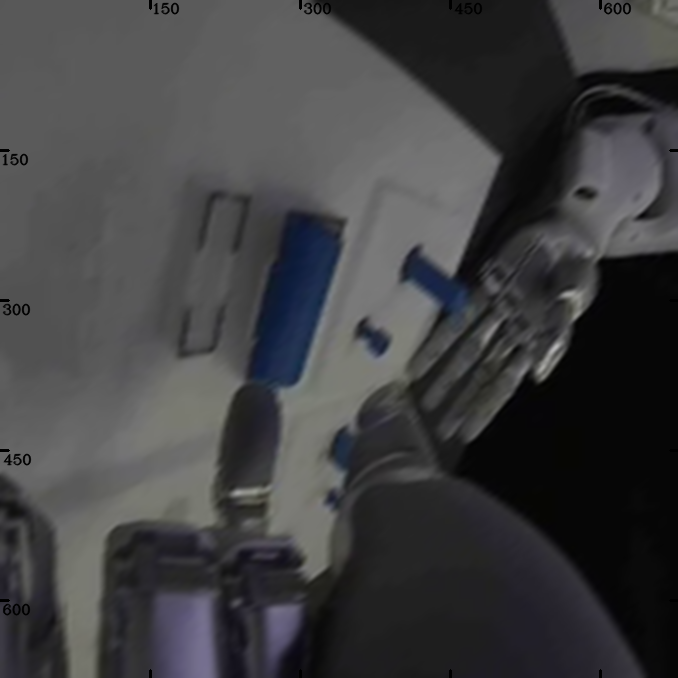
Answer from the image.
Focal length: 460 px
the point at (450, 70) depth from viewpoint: 25.5 centimeters
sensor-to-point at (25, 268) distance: 12.1 centimeters
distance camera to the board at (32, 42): 10.0 centimeters
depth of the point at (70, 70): 11.1 centimeters
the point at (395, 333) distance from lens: 33.6 centimeters
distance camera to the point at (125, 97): 12.7 centimeters
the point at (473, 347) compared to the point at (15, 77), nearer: the point at (15, 77)
